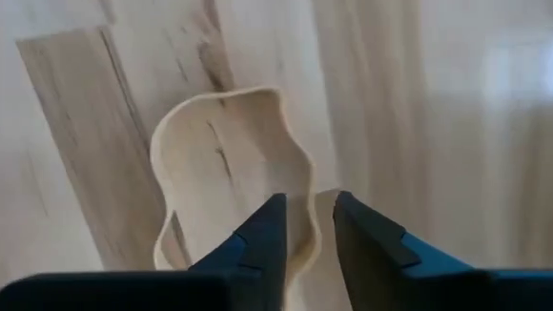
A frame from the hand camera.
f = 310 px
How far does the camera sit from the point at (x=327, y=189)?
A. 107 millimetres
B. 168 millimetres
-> B
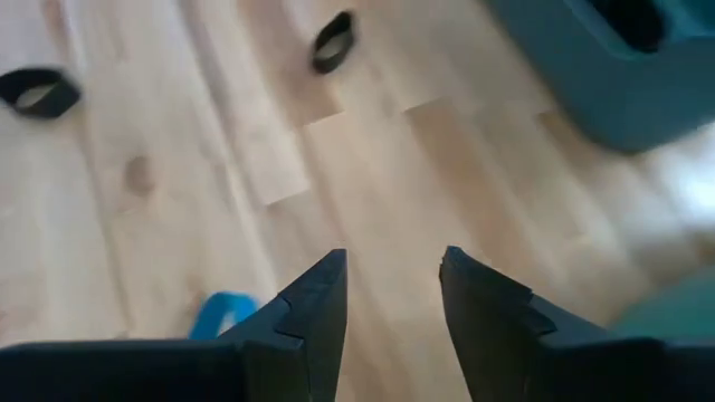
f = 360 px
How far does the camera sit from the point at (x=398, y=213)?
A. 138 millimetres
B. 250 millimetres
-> B
